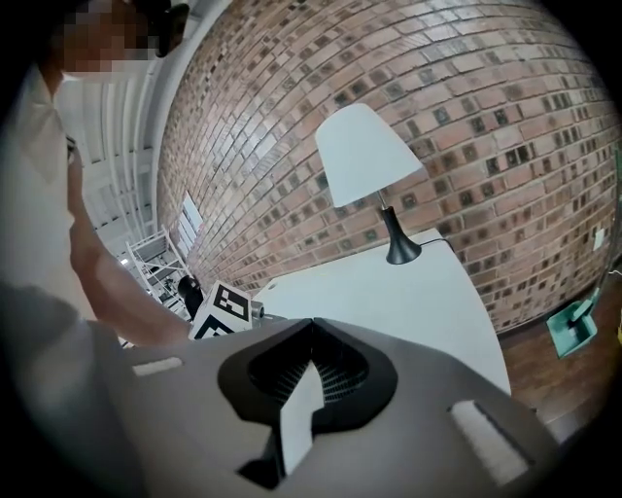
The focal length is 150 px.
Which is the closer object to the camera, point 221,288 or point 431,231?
point 221,288

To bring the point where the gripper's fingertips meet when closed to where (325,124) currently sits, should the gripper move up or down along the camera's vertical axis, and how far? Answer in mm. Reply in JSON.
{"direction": "up", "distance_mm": 297}

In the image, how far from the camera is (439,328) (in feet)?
0.506

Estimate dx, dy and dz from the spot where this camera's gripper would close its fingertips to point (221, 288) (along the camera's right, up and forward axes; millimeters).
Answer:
(-127, -6, 84)

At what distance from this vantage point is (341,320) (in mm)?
285

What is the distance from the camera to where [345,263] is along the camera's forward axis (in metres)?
0.524

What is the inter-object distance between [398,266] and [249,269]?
2.933 ft

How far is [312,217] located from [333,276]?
0.239 m

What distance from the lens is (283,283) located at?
0.684 meters

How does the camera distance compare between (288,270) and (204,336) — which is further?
(288,270)

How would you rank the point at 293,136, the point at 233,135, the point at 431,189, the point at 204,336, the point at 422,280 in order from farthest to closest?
the point at 233,135 → the point at 293,136 → the point at 431,189 → the point at 422,280 → the point at 204,336

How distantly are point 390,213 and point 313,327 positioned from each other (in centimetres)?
32.8

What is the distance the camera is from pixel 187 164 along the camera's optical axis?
783 mm

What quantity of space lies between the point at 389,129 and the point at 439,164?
0.737ft

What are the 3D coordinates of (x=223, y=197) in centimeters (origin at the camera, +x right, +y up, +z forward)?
(-51.7, 28.4, 74.5)

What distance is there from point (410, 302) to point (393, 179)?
0.709ft

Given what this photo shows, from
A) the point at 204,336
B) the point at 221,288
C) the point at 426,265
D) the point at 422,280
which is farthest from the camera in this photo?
the point at 426,265

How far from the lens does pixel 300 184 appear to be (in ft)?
1.701

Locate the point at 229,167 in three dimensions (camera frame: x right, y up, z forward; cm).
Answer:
(-41.7, 39.8, 62.7)

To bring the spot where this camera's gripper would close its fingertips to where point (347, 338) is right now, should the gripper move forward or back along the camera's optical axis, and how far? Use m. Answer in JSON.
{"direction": "back", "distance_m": 0.031}

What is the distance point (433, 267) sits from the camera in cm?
25.8

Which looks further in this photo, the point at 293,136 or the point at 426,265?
the point at 293,136

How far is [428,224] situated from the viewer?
1.270 feet

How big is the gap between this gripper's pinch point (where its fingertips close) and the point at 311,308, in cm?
29.8

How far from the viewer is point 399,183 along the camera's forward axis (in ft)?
1.241

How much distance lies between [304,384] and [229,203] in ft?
2.792

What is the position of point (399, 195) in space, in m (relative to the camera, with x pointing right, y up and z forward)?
(0.259, 0.157, 0.392)
